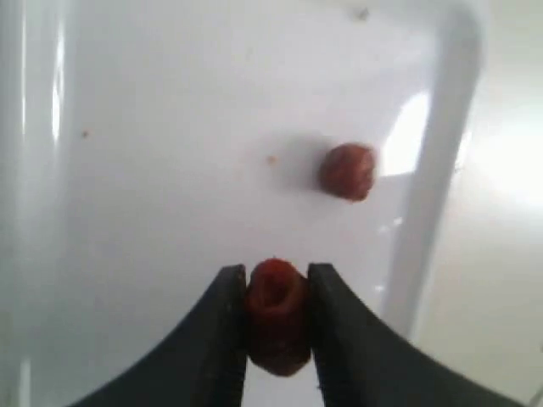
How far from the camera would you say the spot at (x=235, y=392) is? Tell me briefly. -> Somewhere near 10.9 centimeters.
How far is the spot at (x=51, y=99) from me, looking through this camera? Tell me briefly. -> Maybe 13.4 centimeters.
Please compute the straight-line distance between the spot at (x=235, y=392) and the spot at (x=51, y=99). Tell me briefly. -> Estimated: 10.4 centimeters.
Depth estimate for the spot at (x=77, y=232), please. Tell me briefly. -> Close to 15.0 centimeters.
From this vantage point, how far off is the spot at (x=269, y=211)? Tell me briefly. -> Around 18.0 centimeters.
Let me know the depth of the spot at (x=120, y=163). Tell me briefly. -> I'd say 15.0 centimeters.
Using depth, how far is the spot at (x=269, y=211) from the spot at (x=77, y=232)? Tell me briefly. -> Close to 7.5 centimeters.
